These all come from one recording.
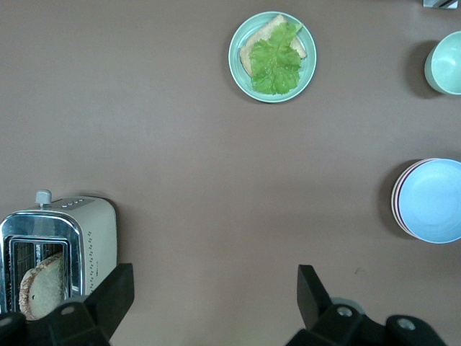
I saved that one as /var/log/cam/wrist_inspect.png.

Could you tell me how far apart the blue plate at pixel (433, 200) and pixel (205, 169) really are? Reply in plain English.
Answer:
0.557 m or so.
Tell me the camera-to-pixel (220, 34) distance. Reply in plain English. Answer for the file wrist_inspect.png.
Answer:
It's 0.643 m away.
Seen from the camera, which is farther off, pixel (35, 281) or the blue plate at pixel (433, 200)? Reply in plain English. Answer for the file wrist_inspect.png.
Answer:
The blue plate at pixel (433, 200) is further.
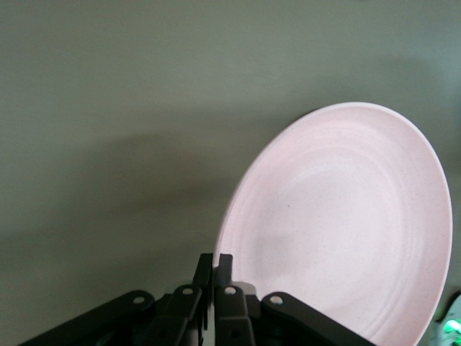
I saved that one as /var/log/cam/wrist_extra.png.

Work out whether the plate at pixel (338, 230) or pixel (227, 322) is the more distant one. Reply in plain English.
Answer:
The plate at pixel (338, 230) is farther.
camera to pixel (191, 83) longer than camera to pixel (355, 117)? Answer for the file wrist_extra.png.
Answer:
yes
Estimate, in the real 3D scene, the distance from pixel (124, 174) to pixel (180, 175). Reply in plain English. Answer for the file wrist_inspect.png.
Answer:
Roughly 0.135 m.
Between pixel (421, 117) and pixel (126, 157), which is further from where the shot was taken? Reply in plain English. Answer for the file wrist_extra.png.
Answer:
The farther one is pixel (421, 117).
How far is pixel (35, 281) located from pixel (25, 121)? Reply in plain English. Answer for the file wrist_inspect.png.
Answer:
Around 0.386 m.
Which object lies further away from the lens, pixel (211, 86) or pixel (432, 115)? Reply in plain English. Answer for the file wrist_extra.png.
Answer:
Looks like pixel (432, 115).
